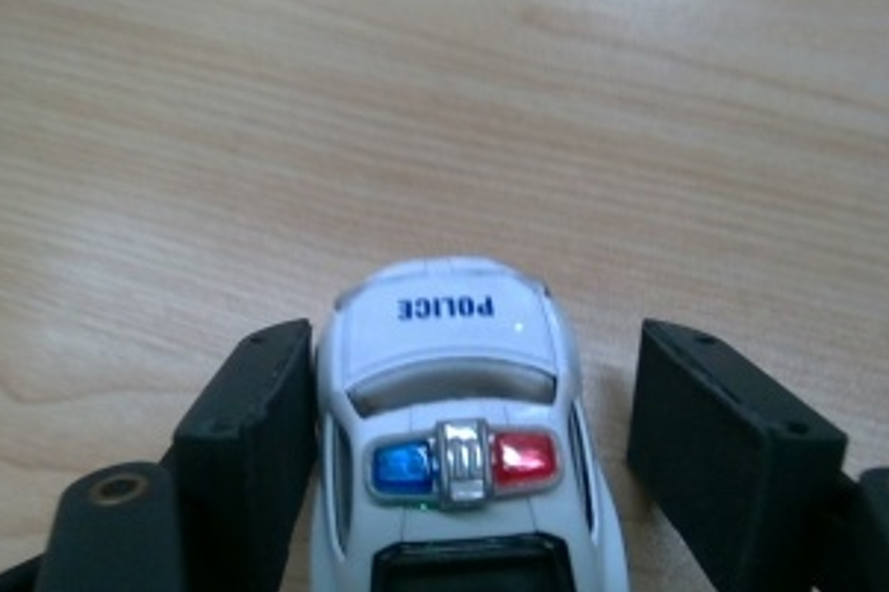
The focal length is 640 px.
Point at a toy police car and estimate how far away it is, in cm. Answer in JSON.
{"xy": [469, 575], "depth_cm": 7.2}
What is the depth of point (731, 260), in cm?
11.9
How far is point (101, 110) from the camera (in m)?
0.136
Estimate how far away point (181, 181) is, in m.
0.129
